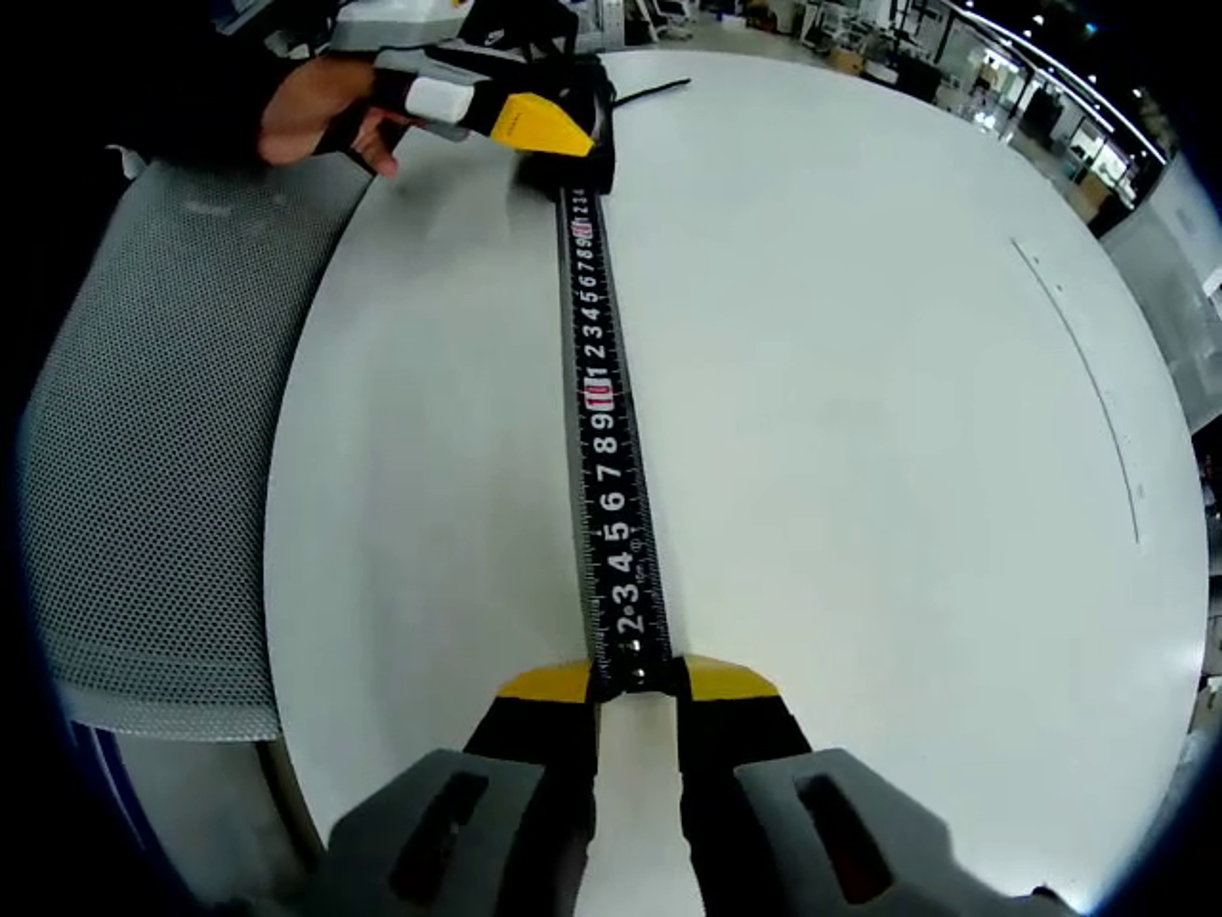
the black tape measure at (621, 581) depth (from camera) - 4.7 inches
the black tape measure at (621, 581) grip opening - 0.9 inches
